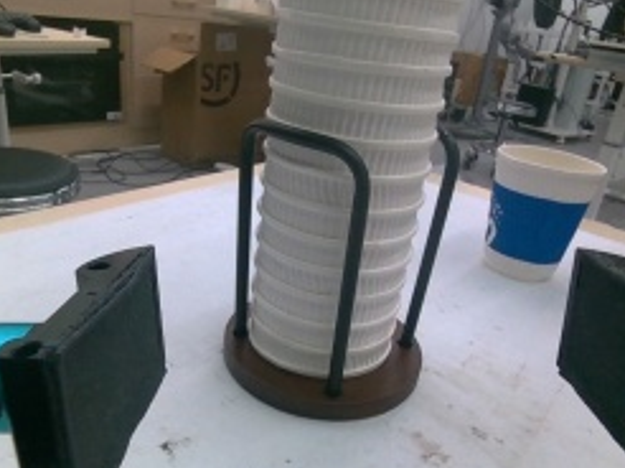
Give your best guess for how wide the cup at (547,184) is. Round it. Reply in plain English.
Edge to edge, the cup at (547,184) spans 6 centimeters.
depth of the round brown holder at (334,398)
Round it. Reply in plain English.
The picture puts the round brown holder at (334,398) at a depth of 26 centimeters.
How long is the cup at (547,184) in actual size? Round it. Reply in plain English.
The physical length of the cup at (547,184) comes to roughly 11 centimeters.
